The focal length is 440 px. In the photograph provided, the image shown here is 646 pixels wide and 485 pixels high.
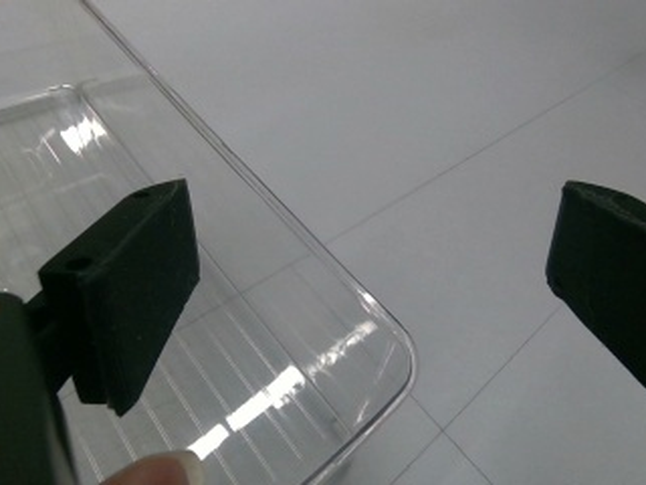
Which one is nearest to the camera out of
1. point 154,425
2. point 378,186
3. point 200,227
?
point 154,425

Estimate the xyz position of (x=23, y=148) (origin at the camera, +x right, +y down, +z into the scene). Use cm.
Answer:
(-14.7, -4.6, 22.0)

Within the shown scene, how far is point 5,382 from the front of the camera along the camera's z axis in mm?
54

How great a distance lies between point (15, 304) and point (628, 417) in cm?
20.3

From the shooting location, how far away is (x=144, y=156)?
22.6 cm

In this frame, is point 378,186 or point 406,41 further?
point 406,41

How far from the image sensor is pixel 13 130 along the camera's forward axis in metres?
0.228

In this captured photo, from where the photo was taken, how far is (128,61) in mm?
278

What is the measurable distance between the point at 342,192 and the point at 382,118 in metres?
0.074

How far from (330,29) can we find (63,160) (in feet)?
0.711

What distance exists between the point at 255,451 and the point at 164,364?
4.6 centimetres

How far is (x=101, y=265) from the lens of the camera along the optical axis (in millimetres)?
67

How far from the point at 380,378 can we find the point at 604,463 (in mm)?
87

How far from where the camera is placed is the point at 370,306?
18.5 centimetres

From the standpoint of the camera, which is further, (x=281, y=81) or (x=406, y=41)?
(x=406, y=41)

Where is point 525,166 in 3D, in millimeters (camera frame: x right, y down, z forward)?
(123, -46, 257)

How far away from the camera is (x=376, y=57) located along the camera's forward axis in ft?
1.037

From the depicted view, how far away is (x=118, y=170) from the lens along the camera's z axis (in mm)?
218

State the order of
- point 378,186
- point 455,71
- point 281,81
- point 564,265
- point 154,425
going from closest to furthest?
point 564,265 < point 154,425 < point 378,186 < point 281,81 < point 455,71

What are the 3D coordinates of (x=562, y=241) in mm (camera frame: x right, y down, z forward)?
(51, 0, 90)

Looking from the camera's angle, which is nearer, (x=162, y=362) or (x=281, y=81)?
(x=162, y=362)

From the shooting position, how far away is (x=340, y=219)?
21.4cm

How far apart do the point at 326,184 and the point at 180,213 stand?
0.140 meters
